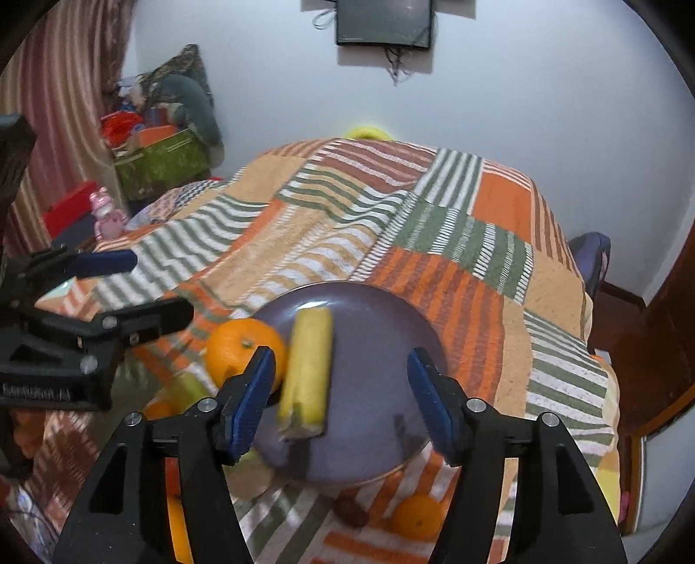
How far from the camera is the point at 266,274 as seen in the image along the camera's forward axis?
31.9 centimetres

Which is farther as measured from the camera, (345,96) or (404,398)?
(345,96)

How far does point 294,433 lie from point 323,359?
0.200 ft

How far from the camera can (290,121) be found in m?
1.15

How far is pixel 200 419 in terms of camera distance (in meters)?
0.07

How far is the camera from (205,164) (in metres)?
1.38

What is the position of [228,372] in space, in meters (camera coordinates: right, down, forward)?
(-0.080, 0.061, 0.176)

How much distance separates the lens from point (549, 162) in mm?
852

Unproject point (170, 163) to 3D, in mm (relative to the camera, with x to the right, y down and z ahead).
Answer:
(-902, -662, 1113)

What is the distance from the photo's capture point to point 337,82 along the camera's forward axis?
0.95 m

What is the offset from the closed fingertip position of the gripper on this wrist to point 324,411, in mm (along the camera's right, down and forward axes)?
(-12, 52, 49)

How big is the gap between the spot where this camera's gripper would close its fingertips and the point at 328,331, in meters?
0.09

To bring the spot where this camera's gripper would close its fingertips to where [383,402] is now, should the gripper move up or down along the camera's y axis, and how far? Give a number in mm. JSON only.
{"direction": "down", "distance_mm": 54}

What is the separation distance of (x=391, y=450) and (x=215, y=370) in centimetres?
14.0

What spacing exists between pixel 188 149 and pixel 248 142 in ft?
1.16

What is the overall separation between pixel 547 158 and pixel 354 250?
119.7 centimetres

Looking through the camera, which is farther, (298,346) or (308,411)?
(298,346)

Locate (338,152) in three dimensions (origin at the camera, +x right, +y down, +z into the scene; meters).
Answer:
(-0.002, -0.253, 0.460)

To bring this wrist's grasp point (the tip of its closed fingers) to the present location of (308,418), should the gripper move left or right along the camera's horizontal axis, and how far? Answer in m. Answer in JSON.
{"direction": "left", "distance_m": 0.022}

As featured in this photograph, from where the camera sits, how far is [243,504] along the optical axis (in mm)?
134

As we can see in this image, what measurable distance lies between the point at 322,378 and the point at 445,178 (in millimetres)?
424

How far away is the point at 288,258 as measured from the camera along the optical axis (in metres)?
0.34

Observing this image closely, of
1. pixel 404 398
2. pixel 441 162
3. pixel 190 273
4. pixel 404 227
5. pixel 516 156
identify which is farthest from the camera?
pixel 516 156

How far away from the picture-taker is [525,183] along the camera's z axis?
451mm

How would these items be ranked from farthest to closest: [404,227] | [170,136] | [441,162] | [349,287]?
[170,136]
[441,162]
[404,227]
[349,287]

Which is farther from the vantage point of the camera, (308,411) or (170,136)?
(170,136)

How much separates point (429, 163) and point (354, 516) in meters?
0.55
